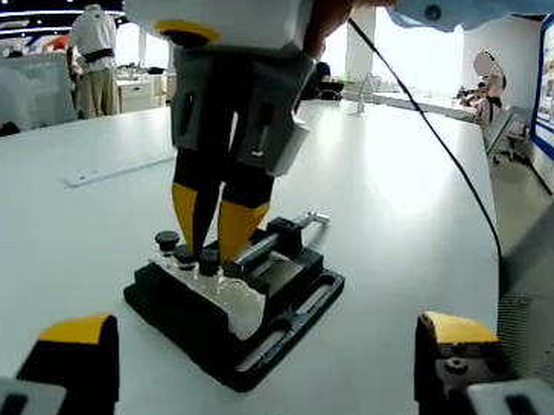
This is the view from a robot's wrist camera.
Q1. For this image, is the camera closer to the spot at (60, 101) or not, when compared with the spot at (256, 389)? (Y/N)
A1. N

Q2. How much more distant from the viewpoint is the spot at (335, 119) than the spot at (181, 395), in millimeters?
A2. 975 mm

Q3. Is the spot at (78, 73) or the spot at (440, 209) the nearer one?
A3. the spot at (440, 209)

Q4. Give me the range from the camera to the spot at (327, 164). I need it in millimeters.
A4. 636 mm

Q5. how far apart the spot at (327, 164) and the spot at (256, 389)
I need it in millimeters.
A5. 507 mm

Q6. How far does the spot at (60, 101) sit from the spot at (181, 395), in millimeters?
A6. 1262 mm

